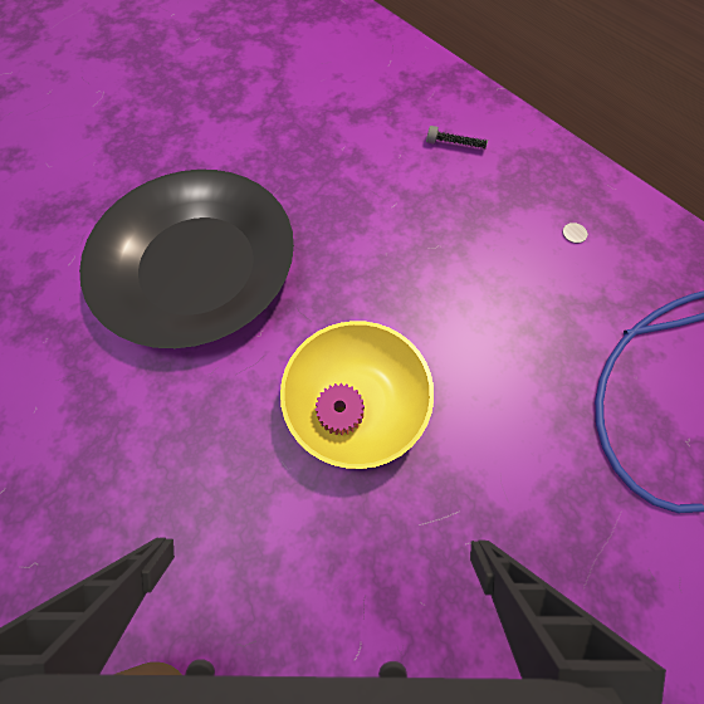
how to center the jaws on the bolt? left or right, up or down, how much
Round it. Right by 4 in; up by 9 in
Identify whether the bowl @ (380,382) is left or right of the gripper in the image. Right
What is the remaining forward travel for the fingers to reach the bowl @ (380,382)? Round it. 8 in
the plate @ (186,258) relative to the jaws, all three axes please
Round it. Left by 5 in; up by 4 in; forward by 10 in
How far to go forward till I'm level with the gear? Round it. 7 in
